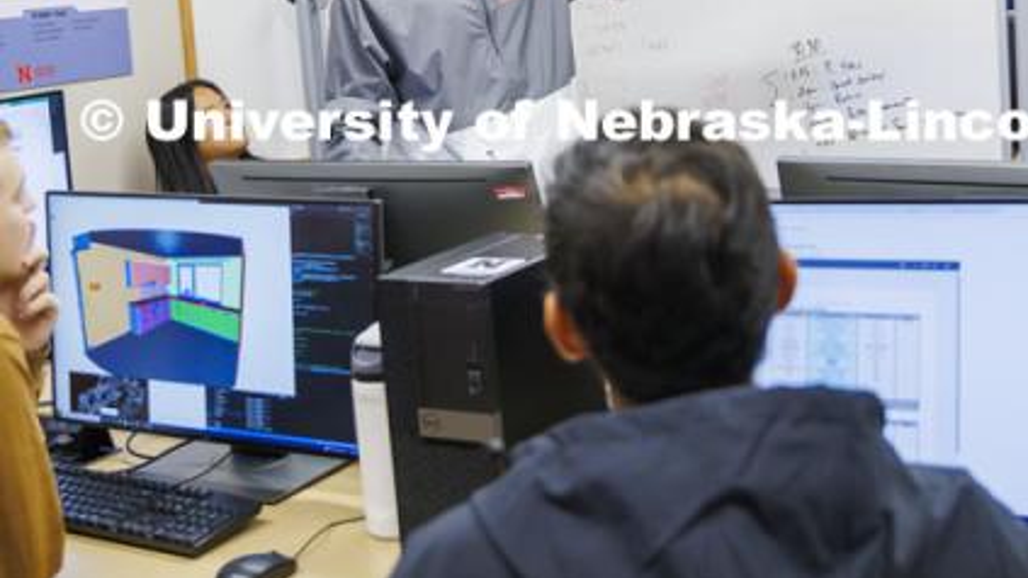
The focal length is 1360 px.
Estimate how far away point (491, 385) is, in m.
1.53
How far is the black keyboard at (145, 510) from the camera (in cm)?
173.8
